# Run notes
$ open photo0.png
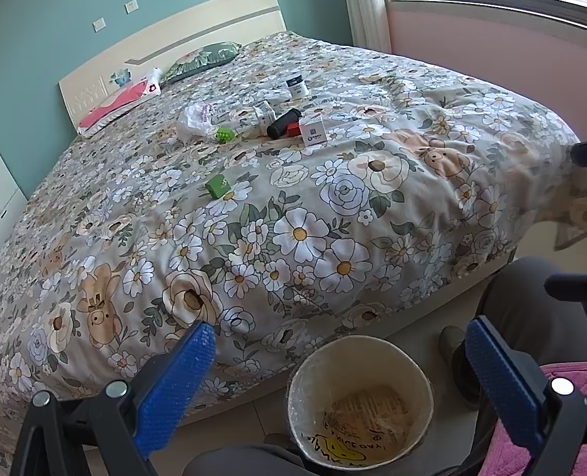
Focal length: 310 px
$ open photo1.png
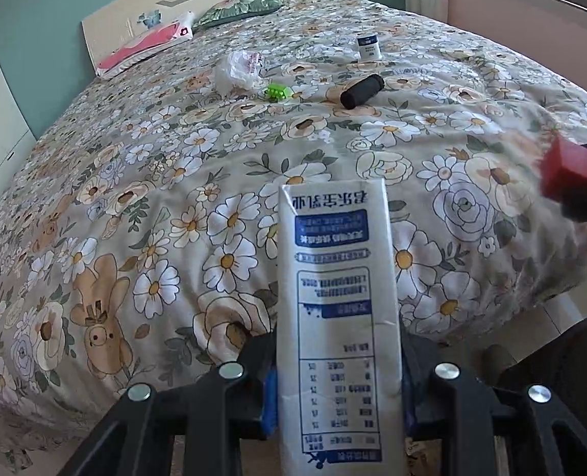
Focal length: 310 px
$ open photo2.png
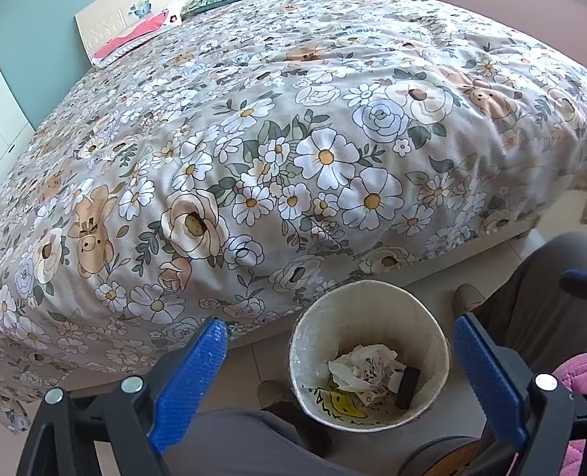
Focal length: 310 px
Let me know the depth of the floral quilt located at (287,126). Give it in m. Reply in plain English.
Depth: 0.382 m.
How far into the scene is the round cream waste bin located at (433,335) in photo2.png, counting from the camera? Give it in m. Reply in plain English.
0.447 m or so.
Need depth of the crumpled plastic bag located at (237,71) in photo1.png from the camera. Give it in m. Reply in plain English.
0.588 m, roughly.
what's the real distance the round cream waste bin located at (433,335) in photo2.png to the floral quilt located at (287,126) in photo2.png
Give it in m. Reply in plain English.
Around 0.384 m, point to point.
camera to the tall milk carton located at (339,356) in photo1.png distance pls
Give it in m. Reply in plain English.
Its depth is about 0.083 m.
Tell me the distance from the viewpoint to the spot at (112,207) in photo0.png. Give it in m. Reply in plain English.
The spot at (112,207) in photo0.png sits about 0.665 m away.
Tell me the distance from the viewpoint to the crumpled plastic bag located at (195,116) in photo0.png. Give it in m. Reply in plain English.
Looks like 0.768 m.
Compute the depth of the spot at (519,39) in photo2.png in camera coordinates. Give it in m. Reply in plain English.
Looks like 0.456 m.
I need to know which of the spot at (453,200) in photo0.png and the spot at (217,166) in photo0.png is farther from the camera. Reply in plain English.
The spot at (217,166) in photo0.png is deeper.
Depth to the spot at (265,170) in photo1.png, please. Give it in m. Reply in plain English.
0.406 m.
